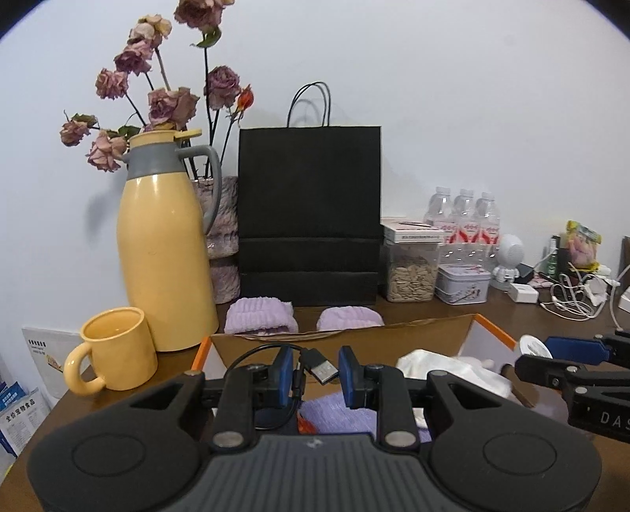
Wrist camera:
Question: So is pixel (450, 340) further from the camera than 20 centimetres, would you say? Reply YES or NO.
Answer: YES

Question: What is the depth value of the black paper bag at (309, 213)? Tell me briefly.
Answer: Estimated at 50.0 centimetres.

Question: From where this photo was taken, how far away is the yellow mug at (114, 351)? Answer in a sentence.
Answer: That's 27.7 centimetres.

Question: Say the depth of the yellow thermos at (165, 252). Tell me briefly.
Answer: Roughly 35.0 centimetres from the viewpoint.

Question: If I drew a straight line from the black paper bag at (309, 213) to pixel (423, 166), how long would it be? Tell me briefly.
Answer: About 29.1 centimetres.

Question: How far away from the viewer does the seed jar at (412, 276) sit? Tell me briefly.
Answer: Estimated at 53.0 centimetres.

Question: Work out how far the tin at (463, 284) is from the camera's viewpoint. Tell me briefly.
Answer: Estimated at 52.3 centimetres.

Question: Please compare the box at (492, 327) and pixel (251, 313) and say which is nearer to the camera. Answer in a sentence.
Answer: The box at (492, 327) is in front.

